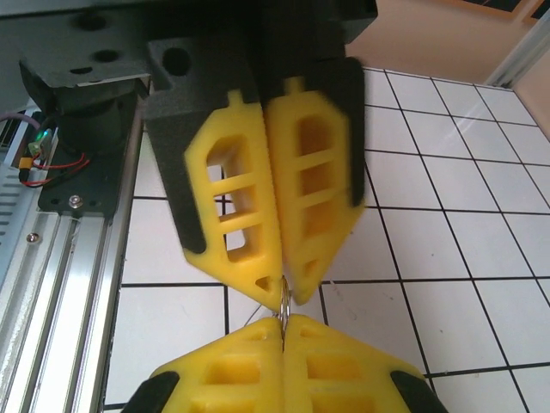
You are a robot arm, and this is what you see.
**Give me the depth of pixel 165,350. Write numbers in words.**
thirty centimetres

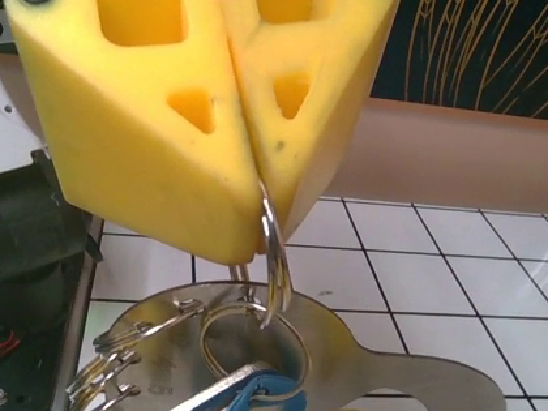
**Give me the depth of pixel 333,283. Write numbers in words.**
fifty-five centimetres

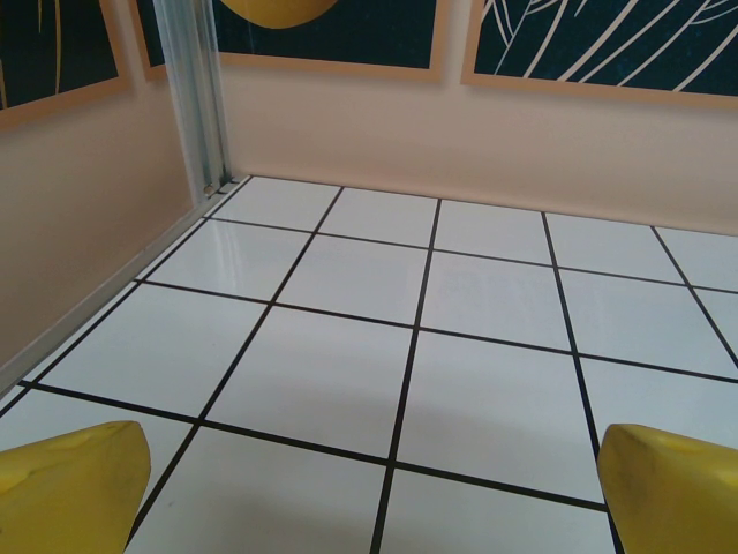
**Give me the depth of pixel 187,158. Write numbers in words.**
forty-nine centimetres

